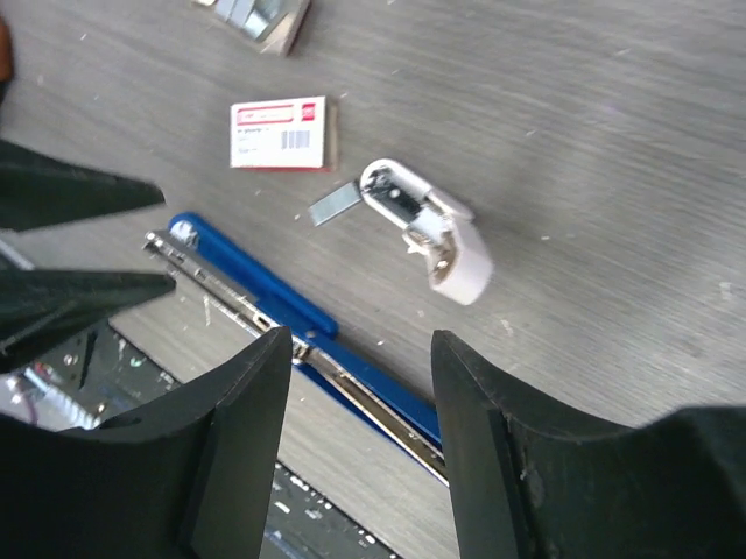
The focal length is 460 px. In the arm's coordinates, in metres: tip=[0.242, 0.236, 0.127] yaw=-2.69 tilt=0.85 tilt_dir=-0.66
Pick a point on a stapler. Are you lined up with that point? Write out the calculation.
Stapler: at (245, 290)
Where the gripper would land, going straight down: (458, 291)
Gap right in the picture ≈ -0.134 m
Gap up in the picture ≈ -0.006 m
Picture right, in the arm's axes = (cos(yaw), sin(yaw)) = (cos(-2.69), sin(-2.69)) = (-0.900, -0.436)
Picture up, in the arm's axes = (-sin(yaw), cos(yaw)) = (0.436, -0.900)
Move = gap right * picture right + gap up * picture up = -0.134 * (-0.900, -0.436) + (-0.006) * (0.436, -0.900) = (0.118, 0.064) m
Target = tip + move = (0.242, 0.236) + (0.118, 0.064) = (0.360, 0.300) m
Distance to move = sqrt(0.118^2 + 0.064^2) = 0.134 m
Lined up (within 0.02 m)? 0.134 >= 0.02, so no
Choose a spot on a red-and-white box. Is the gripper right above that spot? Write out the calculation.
Red-and-white box: at (288, 134)
Where the gripper would land, going straight down: (458, 291)
Gap right in the picture ≈ -0.095 m
Gap up in the picture ≈ 0.087 m
Picture right, in the arm's axes = (cos(yaw), sin(yaw)) = (cos(-2.69), sin(-2.69)) = (-0.900, -0.436)
Picture up, in the arm's axes = (-sin(yaw), cos(yaw)) = (0.436, -0.900)
Move = gap right * picture right + gap up * picture up = -0.095 * (-0.900, -0.436) + 0.087 * (0.436, -0.900) = (0.123, -0.037) m
Target = tip + move = (0.242, 0.236) + (0.123, -0.037) = (0.365, 0.199) m
Distance to move = sqrt(0.123^2 + (-0.037)^2) = 0.128 m
Lined up (within 0.02 m)? 0.128 >= 0.02, so no
